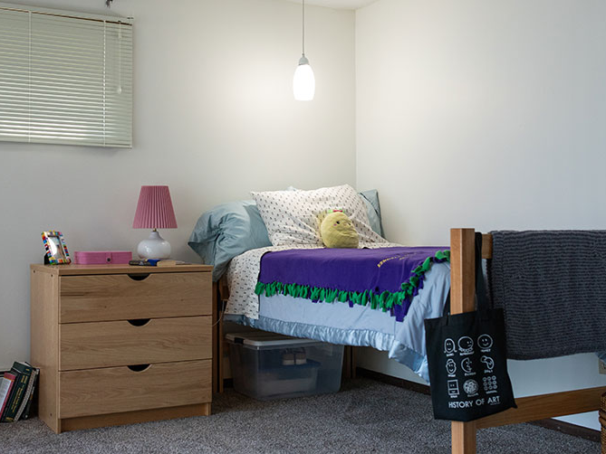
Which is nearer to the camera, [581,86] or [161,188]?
[581,86]

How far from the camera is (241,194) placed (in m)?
3.96

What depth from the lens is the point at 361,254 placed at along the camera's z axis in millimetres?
2857

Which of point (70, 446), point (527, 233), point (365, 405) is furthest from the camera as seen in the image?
point (365, 405)

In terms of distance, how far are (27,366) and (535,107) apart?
2.43 metres

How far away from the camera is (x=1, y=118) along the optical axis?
11.1 feet

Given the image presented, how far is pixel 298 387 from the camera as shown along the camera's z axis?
11.7 feet

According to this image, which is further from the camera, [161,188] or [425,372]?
[161,188]

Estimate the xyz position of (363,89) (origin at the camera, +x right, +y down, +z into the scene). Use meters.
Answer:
(0.35, -0.79, 4.25)

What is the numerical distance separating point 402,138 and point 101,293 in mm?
1783

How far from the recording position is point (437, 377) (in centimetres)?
217

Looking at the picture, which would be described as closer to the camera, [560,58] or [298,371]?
[560,58]

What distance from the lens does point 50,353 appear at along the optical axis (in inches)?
119

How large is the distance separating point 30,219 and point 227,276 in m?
0.96

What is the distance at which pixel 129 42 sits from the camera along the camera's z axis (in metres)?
3.66

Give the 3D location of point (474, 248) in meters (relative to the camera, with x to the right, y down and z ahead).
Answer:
(0.51, 0.06, 2.20)

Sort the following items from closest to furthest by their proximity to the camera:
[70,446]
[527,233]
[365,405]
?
[527,233], [70,446], [365,405]

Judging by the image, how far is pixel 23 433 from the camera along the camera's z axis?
9.64 ft

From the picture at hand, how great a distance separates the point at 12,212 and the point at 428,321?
83.4 inches

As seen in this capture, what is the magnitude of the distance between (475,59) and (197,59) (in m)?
1.42

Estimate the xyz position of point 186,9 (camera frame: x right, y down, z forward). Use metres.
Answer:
(-0.60, -1.12, 3.83)

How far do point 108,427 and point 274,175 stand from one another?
5.37 ft

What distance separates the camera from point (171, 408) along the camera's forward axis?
10.5ft
